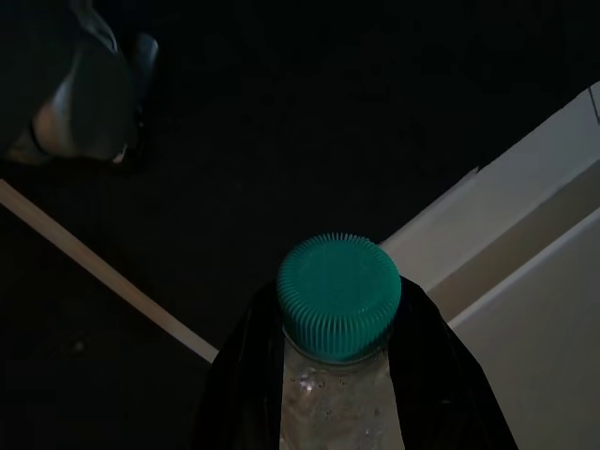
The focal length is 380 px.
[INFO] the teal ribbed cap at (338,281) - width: 3 cm
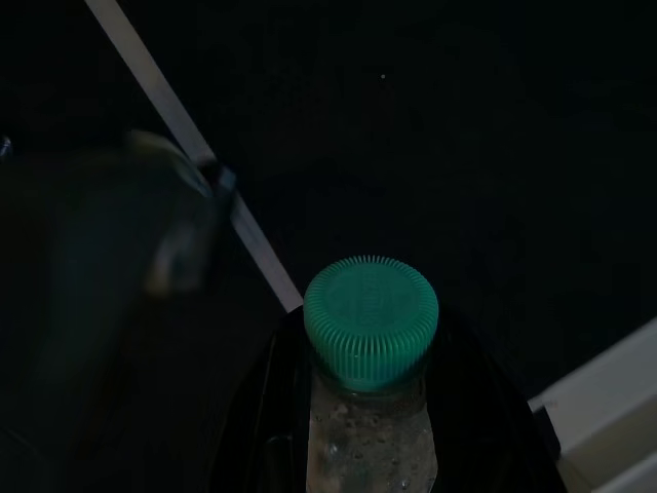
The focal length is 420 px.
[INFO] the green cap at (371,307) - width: 3 cm
